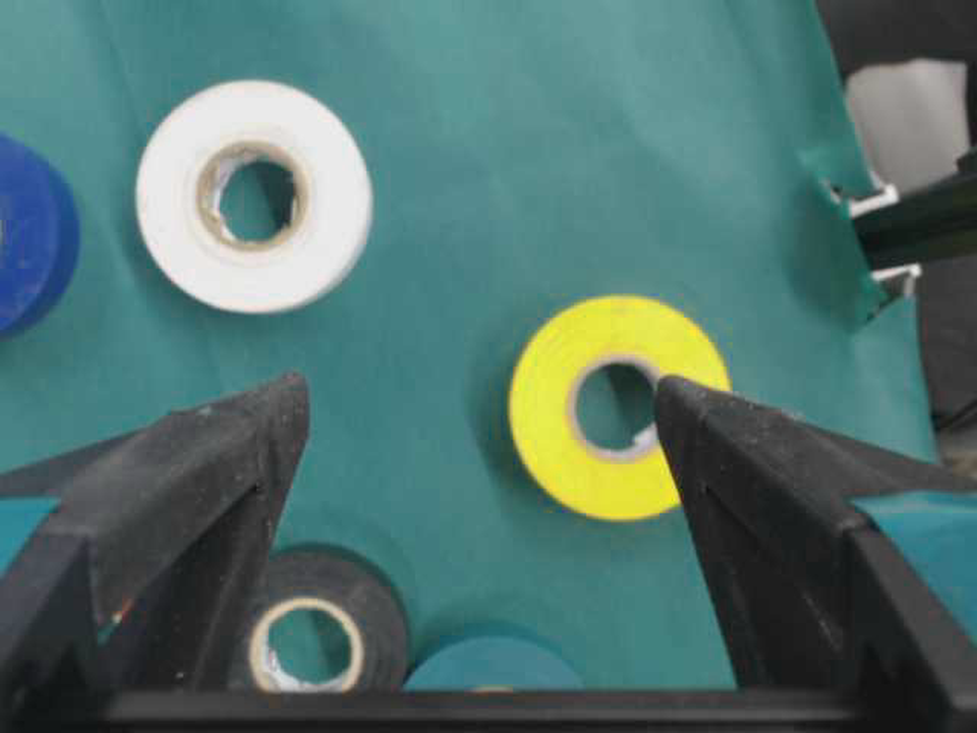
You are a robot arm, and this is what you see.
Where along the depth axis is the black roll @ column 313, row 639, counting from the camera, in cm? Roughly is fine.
34cm
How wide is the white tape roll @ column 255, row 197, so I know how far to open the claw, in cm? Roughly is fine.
8cm
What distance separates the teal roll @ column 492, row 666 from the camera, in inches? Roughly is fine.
13in
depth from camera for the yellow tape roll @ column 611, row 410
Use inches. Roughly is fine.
14in
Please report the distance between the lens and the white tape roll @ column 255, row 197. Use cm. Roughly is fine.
34cm
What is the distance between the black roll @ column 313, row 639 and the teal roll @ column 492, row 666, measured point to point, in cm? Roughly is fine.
6cm
